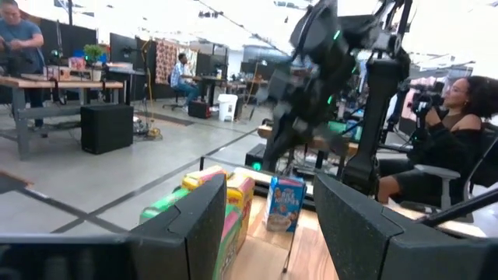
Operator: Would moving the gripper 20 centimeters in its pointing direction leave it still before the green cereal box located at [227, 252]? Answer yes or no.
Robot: No
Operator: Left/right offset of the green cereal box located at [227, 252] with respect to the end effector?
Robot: 3.8 centimeters to the left
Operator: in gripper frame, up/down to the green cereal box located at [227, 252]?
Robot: 17.3 centimeters down
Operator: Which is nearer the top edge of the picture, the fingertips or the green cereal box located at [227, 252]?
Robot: The fingertips
